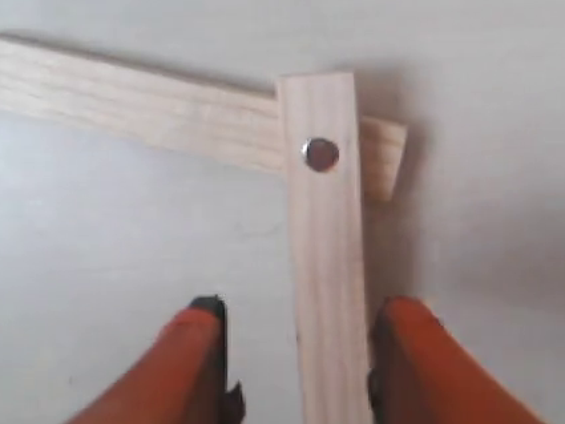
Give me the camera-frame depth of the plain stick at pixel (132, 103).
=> about 15.9 centimeters
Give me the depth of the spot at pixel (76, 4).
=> about 16.5 centimeters
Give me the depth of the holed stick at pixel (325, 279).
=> about 14.7 centimeters
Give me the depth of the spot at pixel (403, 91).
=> about 15.2 centimeters
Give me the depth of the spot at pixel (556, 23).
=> about 14.1 centimeters
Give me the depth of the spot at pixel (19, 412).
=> about 20.0 centimeters
